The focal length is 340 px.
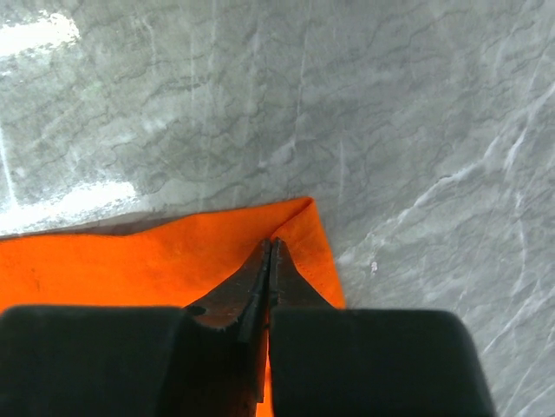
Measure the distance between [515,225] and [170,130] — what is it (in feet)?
0.643

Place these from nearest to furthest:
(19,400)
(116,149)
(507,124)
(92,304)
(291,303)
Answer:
(19,400)
(291,303)
(116,149)
(92,304)
(507,124)

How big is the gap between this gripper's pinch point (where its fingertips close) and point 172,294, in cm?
4.8

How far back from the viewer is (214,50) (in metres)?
0.113

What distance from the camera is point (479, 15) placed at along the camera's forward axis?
0.134 metres

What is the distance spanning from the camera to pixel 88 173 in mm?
119

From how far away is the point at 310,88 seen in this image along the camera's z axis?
0.420 feet

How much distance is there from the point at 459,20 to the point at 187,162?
0.119 metres

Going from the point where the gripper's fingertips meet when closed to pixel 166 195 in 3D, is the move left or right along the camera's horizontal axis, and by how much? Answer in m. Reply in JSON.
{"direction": "left", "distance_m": 0.040}

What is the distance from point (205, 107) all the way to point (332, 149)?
54 millimetres

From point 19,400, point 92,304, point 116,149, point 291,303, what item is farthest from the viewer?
point 92,304

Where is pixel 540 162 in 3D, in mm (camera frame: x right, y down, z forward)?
(138, -24, 181)

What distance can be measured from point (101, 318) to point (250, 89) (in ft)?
0.339

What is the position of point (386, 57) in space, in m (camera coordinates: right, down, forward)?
(0.040, -0.057, 0.131)

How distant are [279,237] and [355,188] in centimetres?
4.1

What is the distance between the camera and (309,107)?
0.431 ft

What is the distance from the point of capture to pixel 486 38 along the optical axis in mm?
139

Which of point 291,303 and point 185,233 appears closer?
point 291,303

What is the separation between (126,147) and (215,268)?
0.062 meters

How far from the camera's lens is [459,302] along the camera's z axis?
0.709ft

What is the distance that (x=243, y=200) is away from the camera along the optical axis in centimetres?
14.1

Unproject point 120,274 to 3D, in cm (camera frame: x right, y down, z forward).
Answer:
(-6.7, 2.8, 13.8)

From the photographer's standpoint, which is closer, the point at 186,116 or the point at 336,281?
the point at 186,116

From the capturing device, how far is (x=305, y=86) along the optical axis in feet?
0.418

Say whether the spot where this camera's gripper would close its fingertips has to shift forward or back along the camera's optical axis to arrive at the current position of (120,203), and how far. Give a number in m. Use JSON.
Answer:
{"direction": "back", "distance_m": 0.022}

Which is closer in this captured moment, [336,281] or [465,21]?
[465,21]

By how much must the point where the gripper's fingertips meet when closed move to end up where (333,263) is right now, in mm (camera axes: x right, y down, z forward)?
(30, 9, 18)
